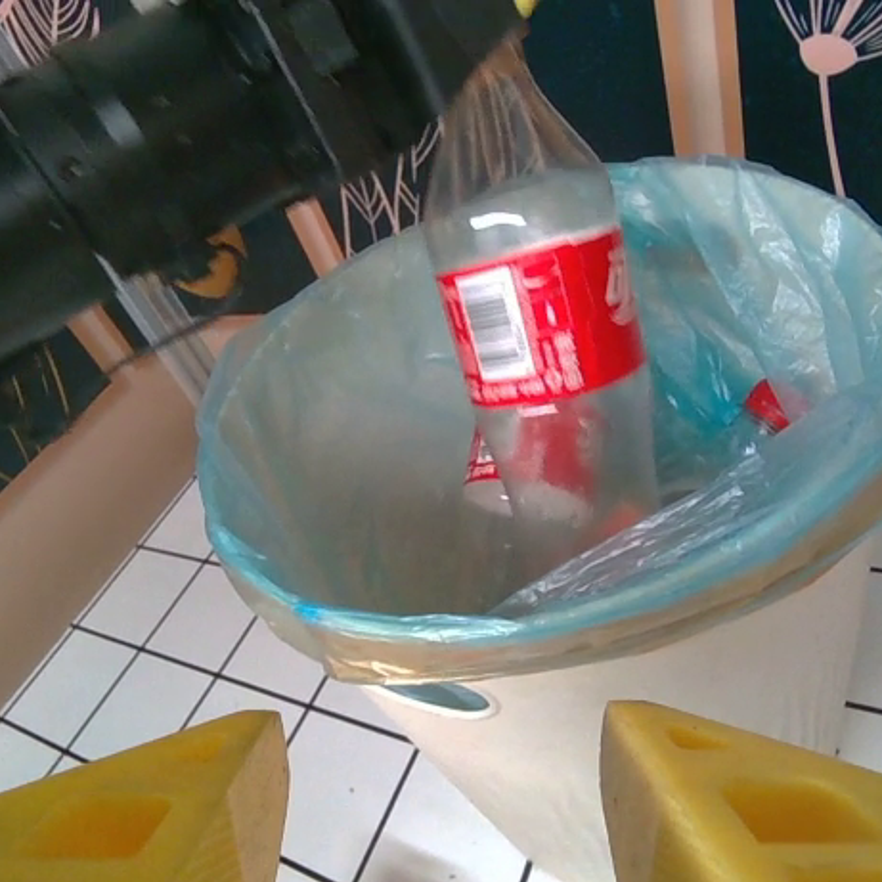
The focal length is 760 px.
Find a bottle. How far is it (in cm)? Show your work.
Position in the image: (525, 243)
Edges: (450, 326), (628, 277)
Size in pixels = √((628 - 450)² + (326 - 277)²) = 185 px
Real size ≈ 5.8 cm
Distance from the camera = focal length · real size / size in pixels = 760 · 5.8 / 185 = 23.8 cm
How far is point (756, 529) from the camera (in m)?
0.187
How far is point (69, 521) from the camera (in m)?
0.798
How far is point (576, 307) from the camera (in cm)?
22.8
